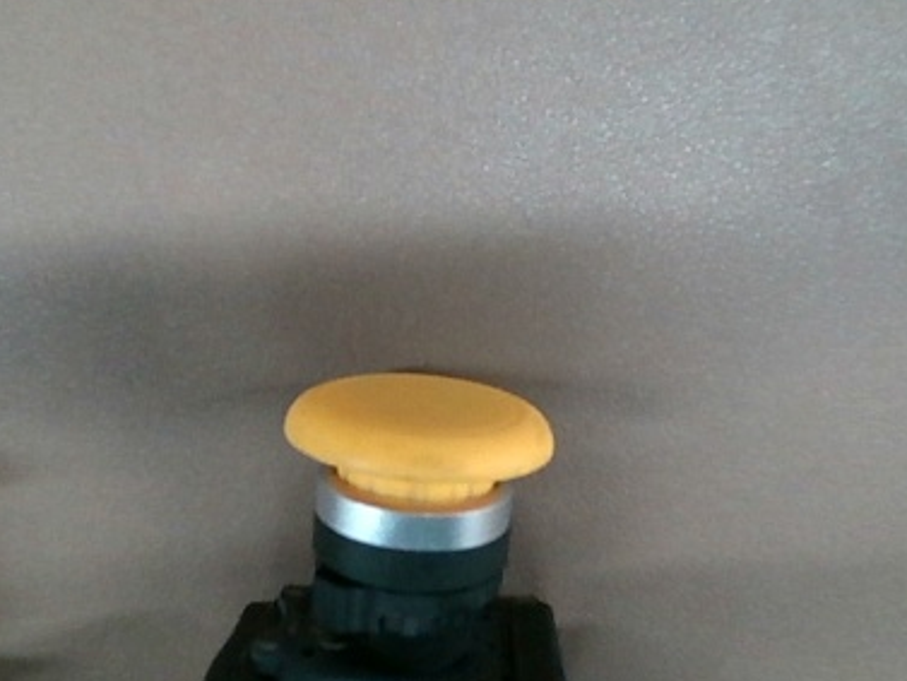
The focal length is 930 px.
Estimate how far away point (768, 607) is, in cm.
15.7
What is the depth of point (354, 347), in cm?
15.5
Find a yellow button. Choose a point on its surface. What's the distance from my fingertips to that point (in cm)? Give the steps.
Where the fingertips would meet: pixel (396, 653), depth ≈ 16.4 cm
Yellow button: pixel (417, 441), depth ≈ 13.3 cm
Forward = object depth - fingertip depth = 13.3 - 16.4 = -3.1 cm
Right of the fingertips ≈ 0.5 cm
Down from the fingertips ≈ -4.2 cm
Total distance = √(forward² + right² + down²) = √((-3.1)² + 0.5² + (-4.2)²) = 5.2 cm
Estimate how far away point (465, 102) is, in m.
0.150
